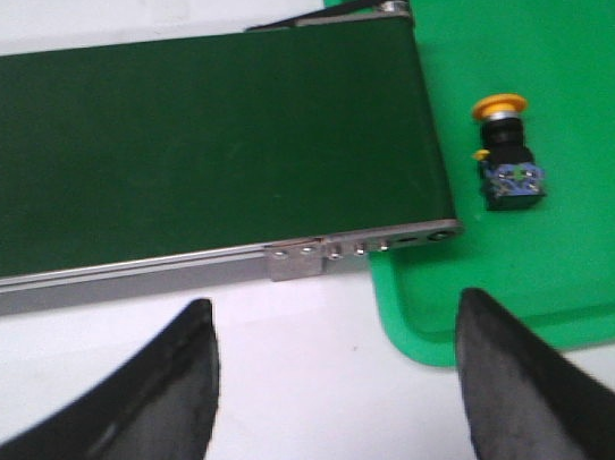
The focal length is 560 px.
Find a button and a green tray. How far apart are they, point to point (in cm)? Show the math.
Button: at (507, 152), depth ≈ 37.2 cm
Green tray: at (609, 278), depth ≈ 36.9 cm
Offset in the image plane ≈ 10.5 cm
Depth offset = 37.2 − 36.9 = 0.3 cm
Distance = √(offset in the image plane² + depth offset²) = √(10.5² + 0.3²) = 10.5 cm
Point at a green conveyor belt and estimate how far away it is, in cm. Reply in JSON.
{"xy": [190, 145], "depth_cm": 32.5}
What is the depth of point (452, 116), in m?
0.419
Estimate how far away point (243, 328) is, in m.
0.348
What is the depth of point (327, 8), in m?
0.379
